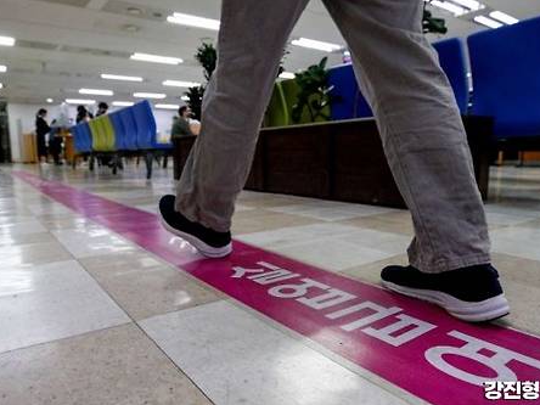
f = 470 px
Depth reading at the black sneaker at (453, 290) in cm? Round it. Just the number. 103
At what distance from the camera does the blue chair at (538, 89) appear in cm? Round it. Just the number. 228
I'd like to know which is nearer the camera: the point at (398, 97) or the point at (339, 183). point at (398, 97)
